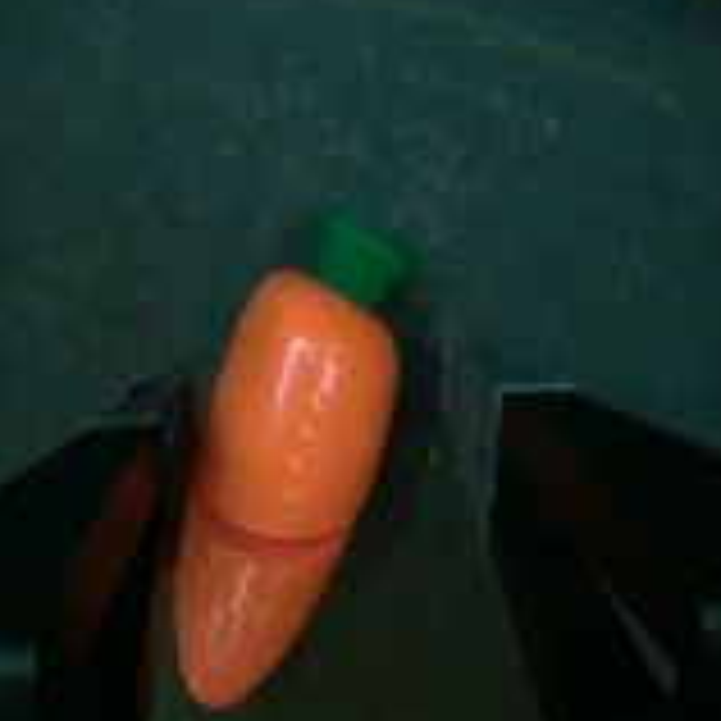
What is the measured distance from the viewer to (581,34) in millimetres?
142

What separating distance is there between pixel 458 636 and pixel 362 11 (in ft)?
0.337

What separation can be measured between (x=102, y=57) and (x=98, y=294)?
0.131ft

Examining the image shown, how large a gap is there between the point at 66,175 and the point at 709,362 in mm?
139

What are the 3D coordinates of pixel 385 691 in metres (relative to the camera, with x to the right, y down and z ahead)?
(0.005, 0.055, 0.166)

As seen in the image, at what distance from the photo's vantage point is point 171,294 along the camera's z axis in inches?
6.15

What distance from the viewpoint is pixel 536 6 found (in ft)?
0.466

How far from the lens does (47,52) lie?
0.501 ft

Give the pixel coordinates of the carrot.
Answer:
[294,472]

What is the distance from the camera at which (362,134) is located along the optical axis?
148 millimetres

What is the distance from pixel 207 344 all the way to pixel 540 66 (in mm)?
82

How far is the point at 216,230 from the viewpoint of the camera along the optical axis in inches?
6.03

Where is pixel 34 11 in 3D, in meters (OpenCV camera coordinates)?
(-0.074, -0.059, 0.152)

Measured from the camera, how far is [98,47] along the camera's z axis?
0.497 feet

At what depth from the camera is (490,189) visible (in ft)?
0.483
